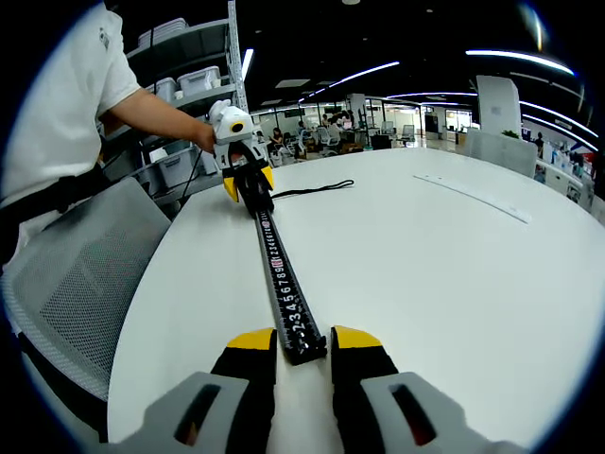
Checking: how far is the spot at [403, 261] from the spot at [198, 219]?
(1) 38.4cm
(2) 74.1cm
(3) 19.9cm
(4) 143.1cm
(1) 38.4cm
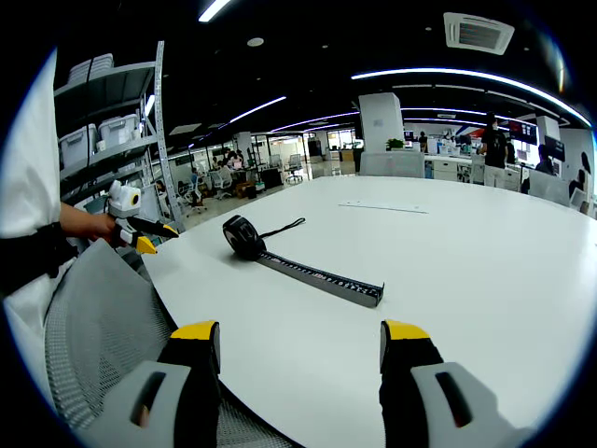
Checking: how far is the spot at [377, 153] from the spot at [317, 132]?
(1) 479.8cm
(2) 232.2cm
(1) 479.8cm
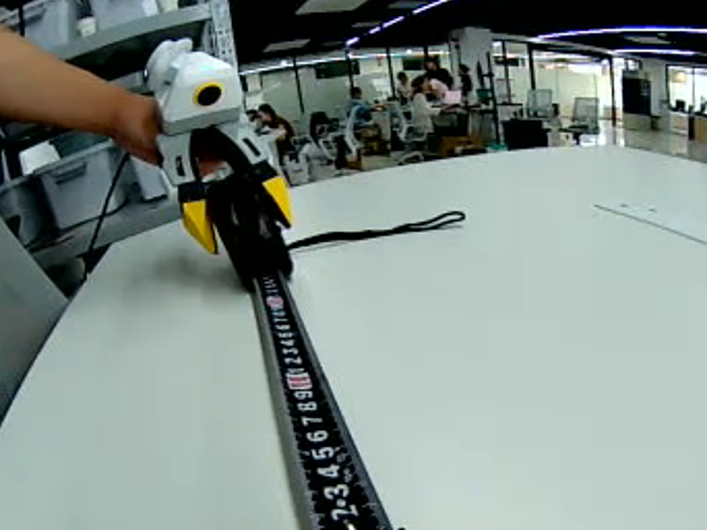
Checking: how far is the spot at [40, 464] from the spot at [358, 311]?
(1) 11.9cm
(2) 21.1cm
(2) 21.1cm
